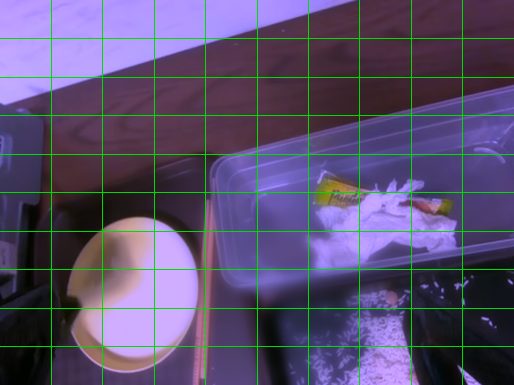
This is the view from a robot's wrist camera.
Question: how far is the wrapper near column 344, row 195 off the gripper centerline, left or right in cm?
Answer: 12.6 cm to the right

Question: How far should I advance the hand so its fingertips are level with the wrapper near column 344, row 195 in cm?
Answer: 27.5 cm

